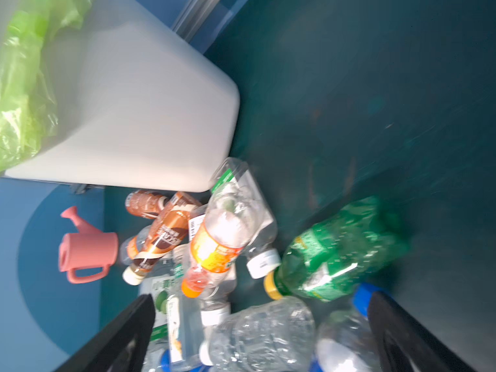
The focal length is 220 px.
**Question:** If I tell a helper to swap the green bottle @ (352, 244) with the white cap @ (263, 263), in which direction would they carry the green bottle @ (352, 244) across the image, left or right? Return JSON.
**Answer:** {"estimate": "left"}

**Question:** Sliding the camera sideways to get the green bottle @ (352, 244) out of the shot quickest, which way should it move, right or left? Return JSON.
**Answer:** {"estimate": "left"}

